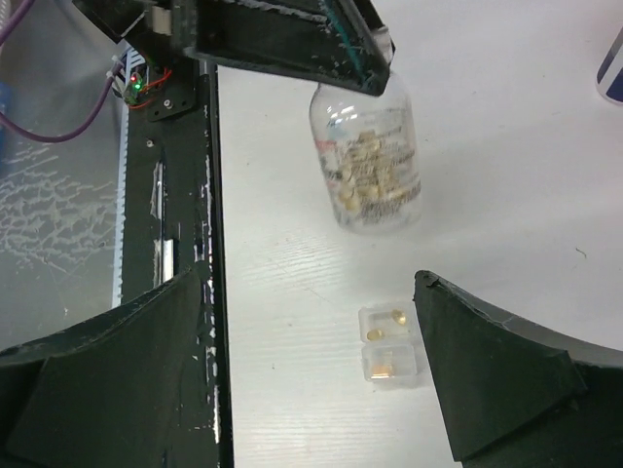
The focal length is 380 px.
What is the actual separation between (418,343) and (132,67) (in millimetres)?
503

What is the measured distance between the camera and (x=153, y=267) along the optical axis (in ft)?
1.329

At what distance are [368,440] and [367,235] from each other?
0.551ft

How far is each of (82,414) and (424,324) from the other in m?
0.106

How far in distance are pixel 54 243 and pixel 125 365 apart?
1.519 ft

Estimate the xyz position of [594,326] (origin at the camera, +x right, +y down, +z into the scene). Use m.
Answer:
(0.204, 0.065, 0.271)

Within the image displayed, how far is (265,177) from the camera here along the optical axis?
0.397 metres

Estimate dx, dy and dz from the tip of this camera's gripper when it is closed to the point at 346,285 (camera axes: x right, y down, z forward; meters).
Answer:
(0.033, 0.027, 0.189)

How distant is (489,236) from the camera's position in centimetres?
31.0

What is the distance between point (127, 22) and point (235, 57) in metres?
0.336

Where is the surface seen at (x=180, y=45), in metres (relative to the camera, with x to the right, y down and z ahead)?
(-0.051, -0.073, 0.146)

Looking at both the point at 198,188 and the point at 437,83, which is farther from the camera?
the point at 198,188

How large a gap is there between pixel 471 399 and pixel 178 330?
0.296 feet

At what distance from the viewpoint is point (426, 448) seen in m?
0.283

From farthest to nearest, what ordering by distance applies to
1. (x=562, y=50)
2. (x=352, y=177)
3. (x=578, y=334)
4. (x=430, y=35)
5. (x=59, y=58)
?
(x=59, y=58) → (x=430, y=35) → (x=562, y=50) → (x=578, y=334) → (x=352, y=177)

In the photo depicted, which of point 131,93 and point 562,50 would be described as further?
point 131,93

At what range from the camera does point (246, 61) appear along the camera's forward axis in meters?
0.156

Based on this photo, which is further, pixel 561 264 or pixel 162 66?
pixel 162 66

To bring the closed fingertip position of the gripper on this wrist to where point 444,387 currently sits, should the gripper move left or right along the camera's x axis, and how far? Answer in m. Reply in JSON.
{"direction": "right", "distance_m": 0.043}

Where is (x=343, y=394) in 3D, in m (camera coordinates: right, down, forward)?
(0.026, 0.131, 0.313)

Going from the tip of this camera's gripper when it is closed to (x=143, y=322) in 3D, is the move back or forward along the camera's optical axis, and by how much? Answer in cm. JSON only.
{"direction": "back", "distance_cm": 5.1}

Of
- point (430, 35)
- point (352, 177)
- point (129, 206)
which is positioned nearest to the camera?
point (352, 177)

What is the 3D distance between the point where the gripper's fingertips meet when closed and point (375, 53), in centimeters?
9.3

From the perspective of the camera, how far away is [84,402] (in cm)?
7.3

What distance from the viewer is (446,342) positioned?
0.115 m

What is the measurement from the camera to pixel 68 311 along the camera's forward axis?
426 millimetres

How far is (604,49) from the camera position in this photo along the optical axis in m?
0.321
